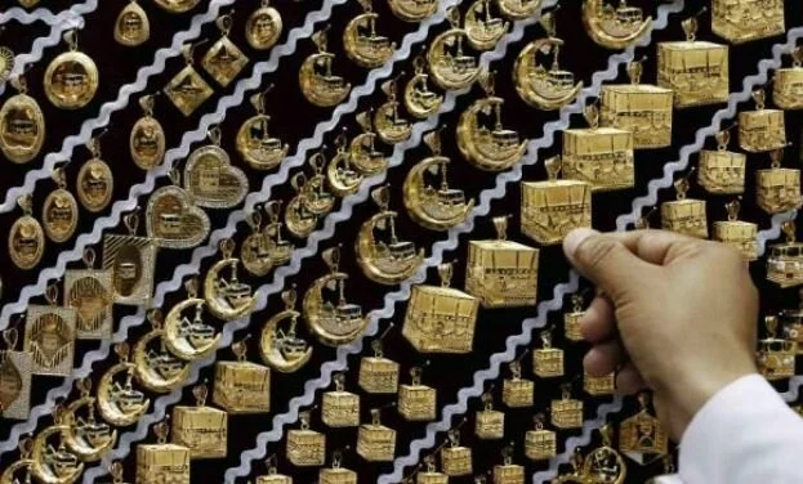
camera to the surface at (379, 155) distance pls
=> 108.7 cm
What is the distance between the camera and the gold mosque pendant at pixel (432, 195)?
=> 109.4 cm
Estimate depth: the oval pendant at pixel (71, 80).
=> 104.5 cm
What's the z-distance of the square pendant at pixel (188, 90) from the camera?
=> 106.0 cm
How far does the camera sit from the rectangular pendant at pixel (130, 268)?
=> 106.6 cm
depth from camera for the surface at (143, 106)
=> 105.7 cm
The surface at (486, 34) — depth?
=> 108.8 cm
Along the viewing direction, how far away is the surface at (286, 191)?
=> 108.1 cm
